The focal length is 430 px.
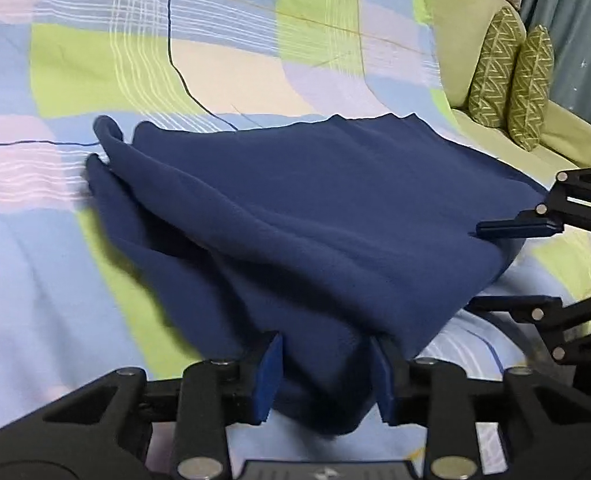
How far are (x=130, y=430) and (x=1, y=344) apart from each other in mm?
118

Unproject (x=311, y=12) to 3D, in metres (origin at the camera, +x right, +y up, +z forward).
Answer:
(0.019, 0.357, 0.607)

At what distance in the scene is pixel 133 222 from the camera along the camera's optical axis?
22.4 centimetres

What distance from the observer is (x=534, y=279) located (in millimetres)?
327

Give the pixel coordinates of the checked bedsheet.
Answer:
(40, 39)

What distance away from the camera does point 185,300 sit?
20.0cm

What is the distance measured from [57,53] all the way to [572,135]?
1484 millimetres

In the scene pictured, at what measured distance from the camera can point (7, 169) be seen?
0.792 ft

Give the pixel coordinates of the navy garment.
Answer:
(305,224)

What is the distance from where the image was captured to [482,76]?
3.564 ft

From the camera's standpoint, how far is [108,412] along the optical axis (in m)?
0.073

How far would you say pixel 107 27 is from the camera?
0.402 meters

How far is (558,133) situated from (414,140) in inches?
44.95

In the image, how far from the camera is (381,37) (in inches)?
27.75

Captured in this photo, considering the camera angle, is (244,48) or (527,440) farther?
(244,48)

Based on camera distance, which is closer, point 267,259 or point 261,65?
point 267,259

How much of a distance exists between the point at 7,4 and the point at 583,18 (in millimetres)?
1840

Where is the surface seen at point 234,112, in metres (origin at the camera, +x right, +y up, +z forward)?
(-0.070, 0.144, 0.469)

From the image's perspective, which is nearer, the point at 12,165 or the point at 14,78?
the point at 12,165
